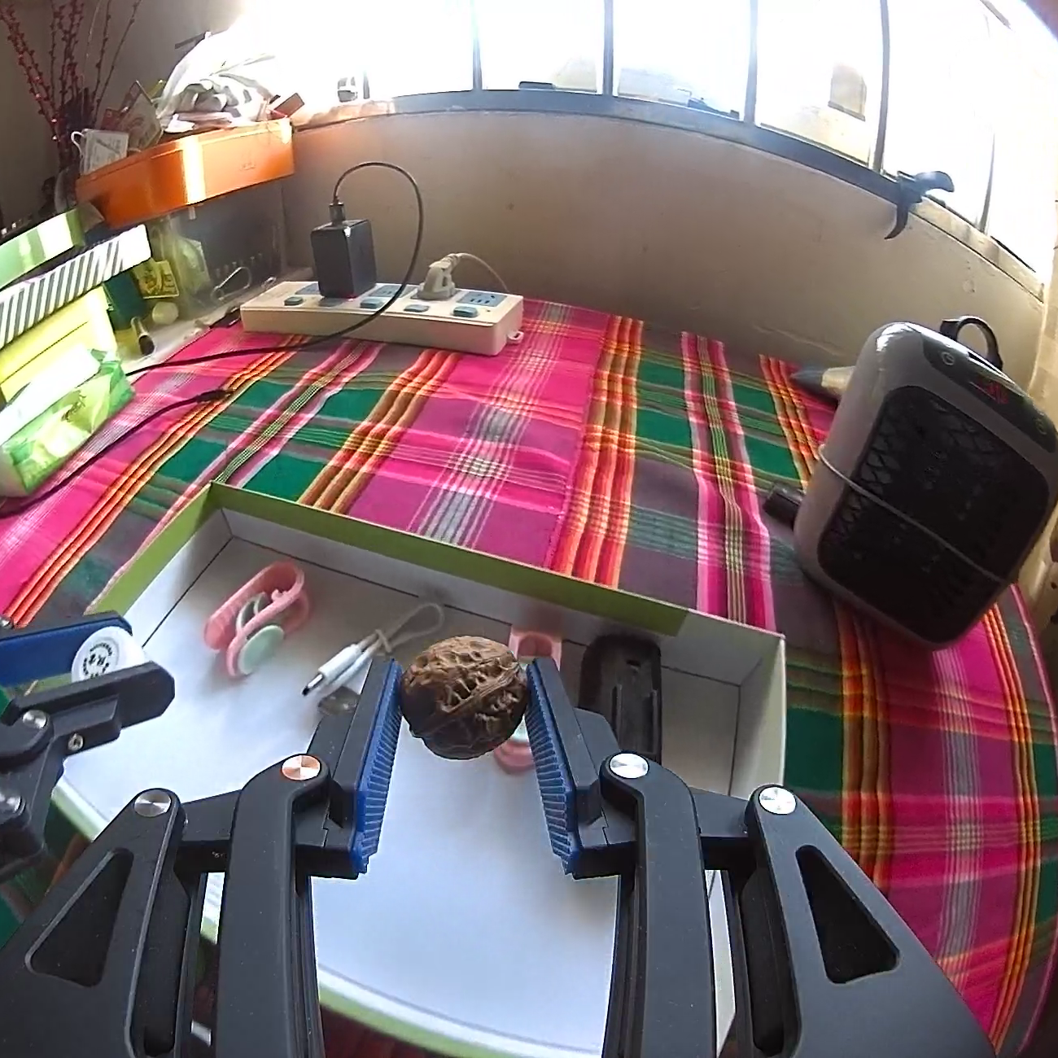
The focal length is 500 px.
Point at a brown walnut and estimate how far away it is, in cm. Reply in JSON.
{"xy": [462, 694], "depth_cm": 10.5}
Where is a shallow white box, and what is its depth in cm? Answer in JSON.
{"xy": [478, 888], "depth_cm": 12.6}
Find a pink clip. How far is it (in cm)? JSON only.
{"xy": [259, 617], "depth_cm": 17.5}
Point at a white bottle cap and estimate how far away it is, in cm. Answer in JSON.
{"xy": [106, 656], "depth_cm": 12.5}
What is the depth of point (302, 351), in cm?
37.5
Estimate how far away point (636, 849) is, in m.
0.061
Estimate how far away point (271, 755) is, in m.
0.156
